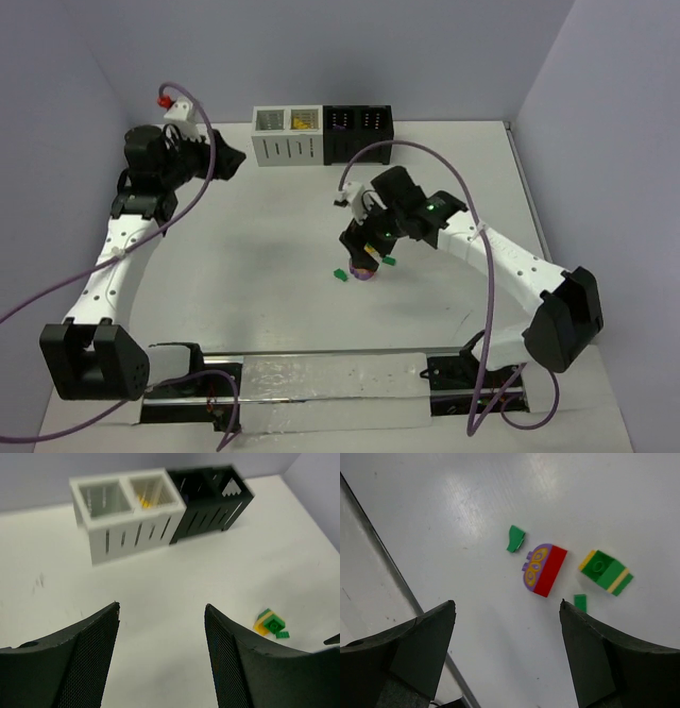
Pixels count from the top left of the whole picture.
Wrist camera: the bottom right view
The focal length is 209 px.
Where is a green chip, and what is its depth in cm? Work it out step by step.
Pixel: (515, 539)
Edges: (513, 552), (518, 527)
Size in the image = √((518 - 513)² + (552 - 527)²) = 25 px
Real size ≈ 3.2 cm
Distance = focal length × real size / size in the image = 209 × 3.2 / 25 = 26.8 cm
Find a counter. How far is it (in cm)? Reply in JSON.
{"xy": [462, 511], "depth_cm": 28.3}
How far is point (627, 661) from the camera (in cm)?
5.8
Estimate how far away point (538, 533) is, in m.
0.28
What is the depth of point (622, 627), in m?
0.29
